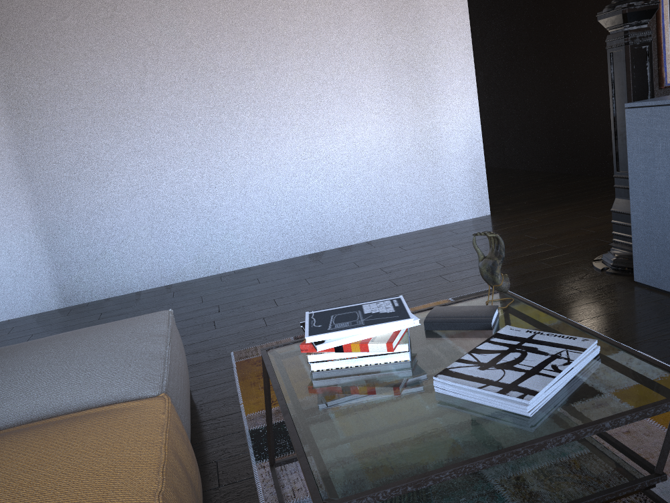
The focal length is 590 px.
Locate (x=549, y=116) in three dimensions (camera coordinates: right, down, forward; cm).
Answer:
(231, -145, 638)

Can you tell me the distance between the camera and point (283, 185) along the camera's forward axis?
14.7 feet

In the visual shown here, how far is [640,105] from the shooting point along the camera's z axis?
2.54 m

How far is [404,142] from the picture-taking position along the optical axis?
182 inches

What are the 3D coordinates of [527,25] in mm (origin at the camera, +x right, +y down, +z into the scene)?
(2082, -2444, 6434)

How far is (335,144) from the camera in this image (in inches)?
177

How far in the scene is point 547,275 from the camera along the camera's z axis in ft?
10.3

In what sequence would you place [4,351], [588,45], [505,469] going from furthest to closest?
[588,45] → [4,351] → [505,469]

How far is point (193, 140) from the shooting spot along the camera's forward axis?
14.0 feet

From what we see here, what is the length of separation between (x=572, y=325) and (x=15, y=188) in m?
3.82

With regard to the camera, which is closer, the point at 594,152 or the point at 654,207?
the point at 654,207

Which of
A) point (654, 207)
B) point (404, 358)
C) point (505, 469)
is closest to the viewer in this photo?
point (505, 469)

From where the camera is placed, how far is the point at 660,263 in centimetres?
262

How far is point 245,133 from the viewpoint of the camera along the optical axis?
4332 millimetres

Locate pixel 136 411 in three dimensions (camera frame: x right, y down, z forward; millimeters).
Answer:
(-498, 401, 1484)

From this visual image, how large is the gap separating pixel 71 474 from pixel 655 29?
18.0ft

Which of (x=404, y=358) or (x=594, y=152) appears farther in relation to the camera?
(x=594, y=152)

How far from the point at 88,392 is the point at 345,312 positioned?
772 mm

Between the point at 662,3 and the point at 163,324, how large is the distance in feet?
15.9

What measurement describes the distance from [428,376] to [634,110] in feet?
6.19

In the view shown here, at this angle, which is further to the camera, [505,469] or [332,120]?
[332,120]

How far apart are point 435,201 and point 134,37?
2.52 m

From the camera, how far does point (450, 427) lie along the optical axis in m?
1.11
